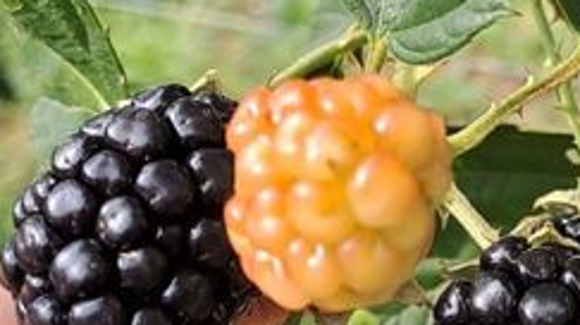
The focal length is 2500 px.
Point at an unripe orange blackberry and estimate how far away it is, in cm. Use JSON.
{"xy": [335, 189], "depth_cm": 24.7}
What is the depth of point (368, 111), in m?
0.250
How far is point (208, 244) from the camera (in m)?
0.262
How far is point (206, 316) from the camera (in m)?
0.264
